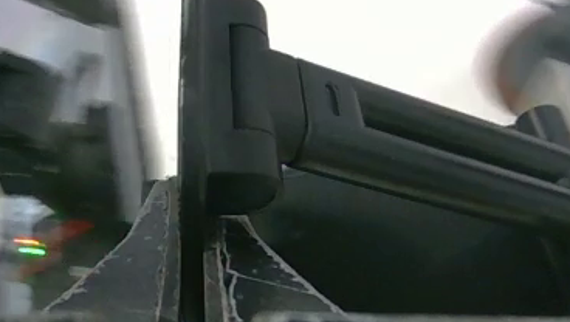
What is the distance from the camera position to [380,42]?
1.678 ft

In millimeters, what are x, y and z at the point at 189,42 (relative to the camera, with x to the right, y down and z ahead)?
(-17, -21, 117)

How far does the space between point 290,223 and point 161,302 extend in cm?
11.8

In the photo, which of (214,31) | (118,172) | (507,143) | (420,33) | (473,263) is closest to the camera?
(214,31)

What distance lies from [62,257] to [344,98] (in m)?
0.447

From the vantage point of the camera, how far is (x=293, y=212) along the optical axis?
0.654 ft

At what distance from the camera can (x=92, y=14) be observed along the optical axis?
0.235 meters

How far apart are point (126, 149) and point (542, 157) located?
0.452 m

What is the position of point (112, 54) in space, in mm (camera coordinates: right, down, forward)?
(-175, -107, 658)

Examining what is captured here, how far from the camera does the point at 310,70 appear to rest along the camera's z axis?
0.428ft

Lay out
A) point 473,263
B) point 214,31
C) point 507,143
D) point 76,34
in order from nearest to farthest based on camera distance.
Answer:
1. point 214,31
2. point 507,143
3. point 473,263
4. point 76,34

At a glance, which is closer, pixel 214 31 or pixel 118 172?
pixel 214 31

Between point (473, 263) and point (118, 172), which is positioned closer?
point (473, 263)

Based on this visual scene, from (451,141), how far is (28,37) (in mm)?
711

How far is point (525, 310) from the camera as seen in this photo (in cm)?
19.1

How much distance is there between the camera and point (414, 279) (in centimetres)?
19.5

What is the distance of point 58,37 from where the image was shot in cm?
72.2

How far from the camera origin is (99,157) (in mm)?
548

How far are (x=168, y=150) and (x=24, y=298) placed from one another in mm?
167

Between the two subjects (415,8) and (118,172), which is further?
(118,172)

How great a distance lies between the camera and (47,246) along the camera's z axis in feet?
1.765

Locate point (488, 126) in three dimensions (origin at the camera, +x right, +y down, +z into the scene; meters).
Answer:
(0.044, -0.008, 0.153)

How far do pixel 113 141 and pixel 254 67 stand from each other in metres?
0.480
